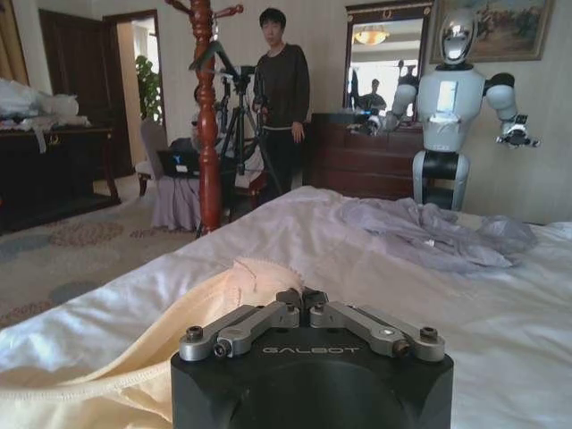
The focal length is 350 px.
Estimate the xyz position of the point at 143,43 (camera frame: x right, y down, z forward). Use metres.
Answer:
(-1.791, -2.240, 4.490)

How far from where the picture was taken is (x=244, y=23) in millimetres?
3701

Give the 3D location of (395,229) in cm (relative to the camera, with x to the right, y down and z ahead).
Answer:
(36.5, 4.2, 112.4)

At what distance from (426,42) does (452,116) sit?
174.8cm

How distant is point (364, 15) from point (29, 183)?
3332mm

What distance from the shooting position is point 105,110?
4.706 meters

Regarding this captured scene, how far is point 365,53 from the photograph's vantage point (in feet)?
10.503

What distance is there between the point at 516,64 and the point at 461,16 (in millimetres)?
1707

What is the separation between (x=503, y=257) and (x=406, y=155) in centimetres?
215.4

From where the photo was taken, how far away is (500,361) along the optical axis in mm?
577

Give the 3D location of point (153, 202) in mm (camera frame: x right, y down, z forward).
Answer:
(-1386, -150, 3765)

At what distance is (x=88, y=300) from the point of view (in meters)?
0.739

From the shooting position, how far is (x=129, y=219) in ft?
10.588

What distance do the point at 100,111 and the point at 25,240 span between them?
258.0 centimetres

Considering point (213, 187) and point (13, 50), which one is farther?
point (13, 50)

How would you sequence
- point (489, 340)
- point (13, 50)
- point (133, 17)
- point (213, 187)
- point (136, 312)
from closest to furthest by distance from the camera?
point (489, 340) < point (136, 312) < point (213, 187) < point (13, 50) < point (133, 17)

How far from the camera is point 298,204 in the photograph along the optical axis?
148.4 cm

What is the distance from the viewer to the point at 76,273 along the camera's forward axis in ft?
7.223

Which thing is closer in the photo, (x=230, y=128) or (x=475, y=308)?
(x=475, y=308)

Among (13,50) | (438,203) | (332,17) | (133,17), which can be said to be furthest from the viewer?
(133,17)

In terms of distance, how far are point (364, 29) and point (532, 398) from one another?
330.5 centimetres

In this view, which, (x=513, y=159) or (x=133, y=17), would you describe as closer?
(x=513, y=159)

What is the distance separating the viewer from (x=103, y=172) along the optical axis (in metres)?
4.236
